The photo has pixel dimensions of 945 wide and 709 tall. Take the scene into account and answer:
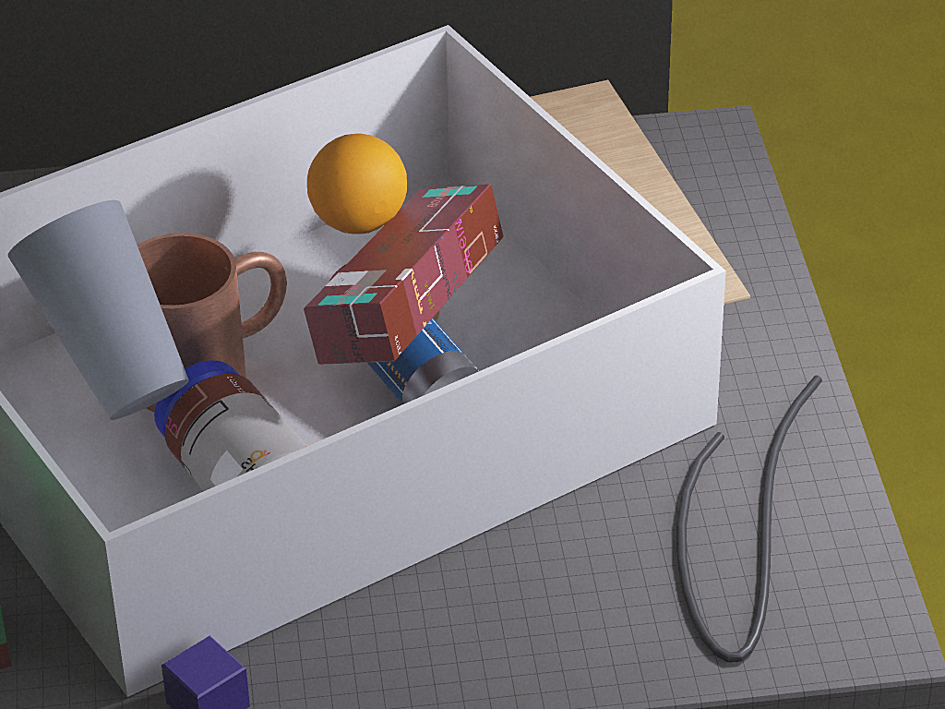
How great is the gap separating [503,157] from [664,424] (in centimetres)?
23.4

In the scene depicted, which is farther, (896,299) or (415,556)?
(896,299)

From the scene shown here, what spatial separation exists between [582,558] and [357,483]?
15.3cm

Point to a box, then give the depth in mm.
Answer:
(403, 275), 1584 mm

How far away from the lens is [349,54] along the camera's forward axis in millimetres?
2244

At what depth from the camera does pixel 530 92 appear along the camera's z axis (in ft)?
7.521

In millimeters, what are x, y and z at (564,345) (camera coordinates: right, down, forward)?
(52, -5, 1546)

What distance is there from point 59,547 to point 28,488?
0.127 feet

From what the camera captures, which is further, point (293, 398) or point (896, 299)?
point (896, 299)

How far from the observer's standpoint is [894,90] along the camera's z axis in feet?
11.340

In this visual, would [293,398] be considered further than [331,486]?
Yes

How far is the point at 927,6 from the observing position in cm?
359.7

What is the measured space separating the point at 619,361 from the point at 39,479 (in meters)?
0.337

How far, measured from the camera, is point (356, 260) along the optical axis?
1.624 metres

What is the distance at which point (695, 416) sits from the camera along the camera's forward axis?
1.651 m

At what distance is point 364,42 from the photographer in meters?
2.238

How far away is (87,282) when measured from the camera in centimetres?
156.4

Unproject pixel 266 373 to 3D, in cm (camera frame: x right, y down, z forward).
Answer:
(-12.8, 1.2, 170.3)
